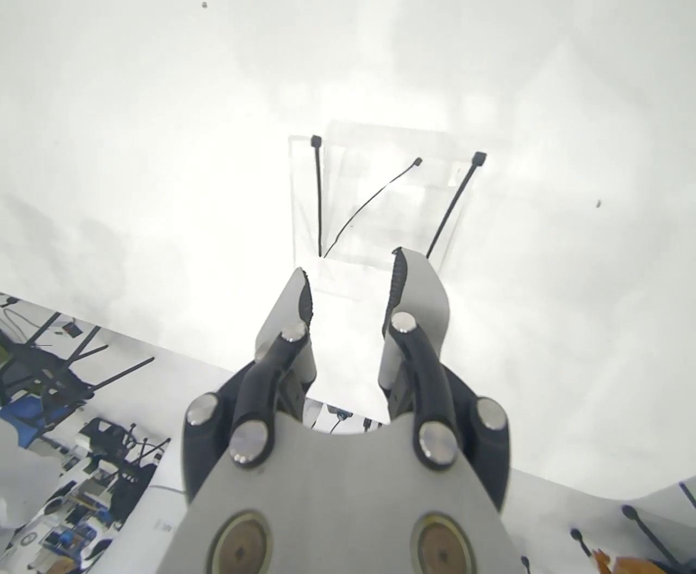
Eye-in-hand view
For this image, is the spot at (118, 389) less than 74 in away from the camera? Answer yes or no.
no
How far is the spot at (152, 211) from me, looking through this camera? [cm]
That's 22.3 cm.
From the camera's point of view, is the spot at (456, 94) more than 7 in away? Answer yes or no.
no
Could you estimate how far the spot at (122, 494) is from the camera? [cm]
Somewhere near 304.0 cm.
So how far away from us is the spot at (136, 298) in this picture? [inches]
Close to 12.0 in.
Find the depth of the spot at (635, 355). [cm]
That's 17.4 cm.
